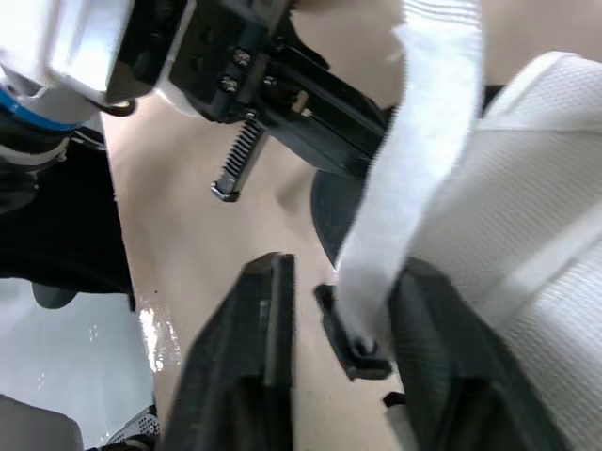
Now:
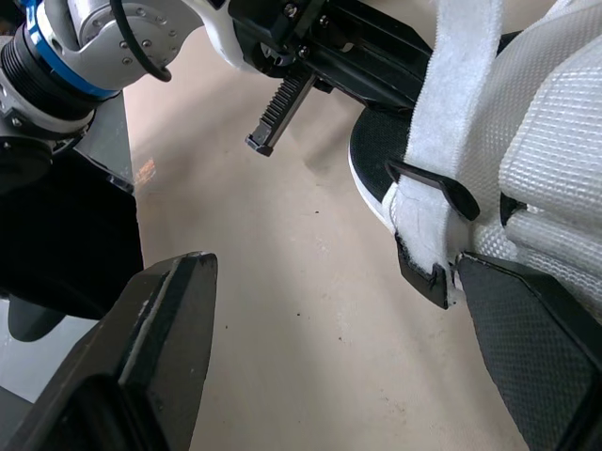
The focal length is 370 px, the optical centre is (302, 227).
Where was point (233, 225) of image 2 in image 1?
[211, 260]
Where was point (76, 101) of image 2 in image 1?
[42, 136]
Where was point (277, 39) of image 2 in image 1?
[219, 112]
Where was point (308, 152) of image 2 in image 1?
[278, 186]
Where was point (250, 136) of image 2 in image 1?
[215, 184]
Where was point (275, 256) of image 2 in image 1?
hidden
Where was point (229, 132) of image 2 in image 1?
[202, 151]
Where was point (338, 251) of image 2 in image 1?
[308, 300]
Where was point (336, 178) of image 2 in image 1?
[306, 219]
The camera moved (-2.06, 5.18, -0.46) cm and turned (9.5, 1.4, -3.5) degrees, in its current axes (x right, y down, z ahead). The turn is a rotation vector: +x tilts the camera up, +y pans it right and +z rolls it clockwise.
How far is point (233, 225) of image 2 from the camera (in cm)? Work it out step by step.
Match in image 1: (211, 260)
Lens distortion: small
With the camera's turn undone = (211, 260) rotated by (-9.5, -1.4, 3.5) degrees = (195, 318)
Shift in y = 318 - 225 = 93 px
Pixels from centre = 318 - 227 = 91 px
Depth = (focal length * move down - pixels from centre * move ahead) / shift = (370 * 5.18 - 91 * (-0.46)) / 93 = (1916.6 - (-41.86)) / 93 = 1958.46 / 93 = 21.1 cm
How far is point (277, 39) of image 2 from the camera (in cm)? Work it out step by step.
Match in image 1: (219, 112)
Lens distortion: small
With the camera's turn undone = (219, 112) rotated by (-9.5, -1.4, 3.5) degrees = (218, 171)
Shift in y = 171 - 39 = 132 px
Pixels from centre = 171 - 227 = -56 px
Depth = (focal length * move down - pixels from centre * move ahead) / shift = (370 * 5.18 - (-56) * (-0.46)) / 132 = (1916.6 - 25.76) / 132 = 1890.84 / 132 = 14.3 cm
